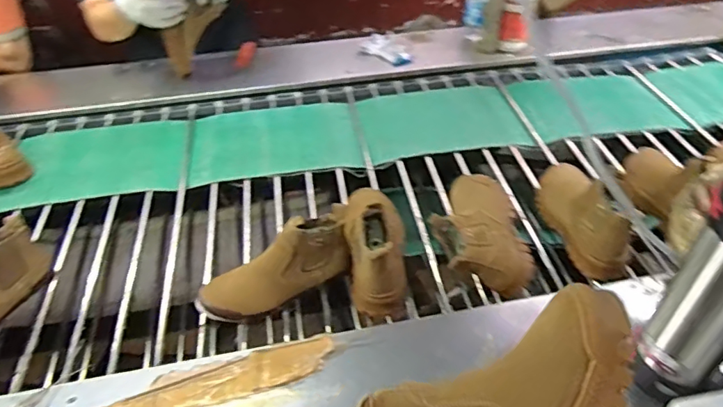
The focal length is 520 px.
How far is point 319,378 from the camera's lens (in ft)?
2.518

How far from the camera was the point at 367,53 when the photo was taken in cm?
151.4

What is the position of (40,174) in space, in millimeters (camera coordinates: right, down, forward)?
(-696, -62, 1171)

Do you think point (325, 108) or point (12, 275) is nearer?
point (12, 275)

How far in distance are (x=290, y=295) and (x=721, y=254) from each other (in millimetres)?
640

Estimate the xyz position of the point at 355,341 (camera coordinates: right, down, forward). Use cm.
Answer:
(-0.8, 21.5, 80.3)

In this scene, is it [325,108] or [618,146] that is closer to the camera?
[618,146]

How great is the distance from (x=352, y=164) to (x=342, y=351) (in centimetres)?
51.0

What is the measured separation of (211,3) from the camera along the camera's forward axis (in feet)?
4.248

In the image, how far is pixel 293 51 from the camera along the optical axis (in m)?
1.517

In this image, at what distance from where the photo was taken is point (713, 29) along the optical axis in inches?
62.07

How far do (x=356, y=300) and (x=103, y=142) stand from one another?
77.5 cm

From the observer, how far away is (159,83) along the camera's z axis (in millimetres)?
1411

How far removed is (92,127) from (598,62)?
141.0 centimetres

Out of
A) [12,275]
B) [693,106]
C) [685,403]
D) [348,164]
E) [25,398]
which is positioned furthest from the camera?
[693,106]

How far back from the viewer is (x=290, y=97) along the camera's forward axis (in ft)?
4.613

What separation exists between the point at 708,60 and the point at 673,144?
0.502 metres

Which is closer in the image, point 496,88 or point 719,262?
point 719,262

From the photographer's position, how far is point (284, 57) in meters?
1.511

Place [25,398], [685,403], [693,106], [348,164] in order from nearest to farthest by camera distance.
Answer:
[685,403]
[25,398]
[348,164]
[693,106]

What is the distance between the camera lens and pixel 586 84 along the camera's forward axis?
1436 mm

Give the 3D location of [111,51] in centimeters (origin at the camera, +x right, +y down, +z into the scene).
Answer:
(-83.7, -51.1, 181.9)

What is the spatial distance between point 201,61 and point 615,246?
1.124 m
